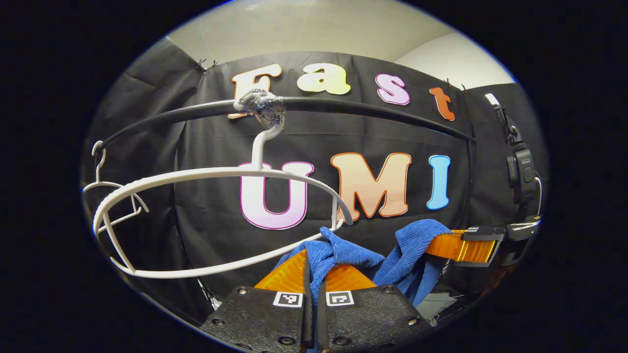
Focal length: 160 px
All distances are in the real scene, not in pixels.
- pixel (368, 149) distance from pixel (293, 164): 11 inches
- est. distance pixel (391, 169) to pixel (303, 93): 18 inches
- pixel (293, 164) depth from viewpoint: 21 inches
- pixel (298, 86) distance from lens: 19 inches
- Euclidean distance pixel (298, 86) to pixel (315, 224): 23 inches
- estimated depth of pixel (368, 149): 21 inches
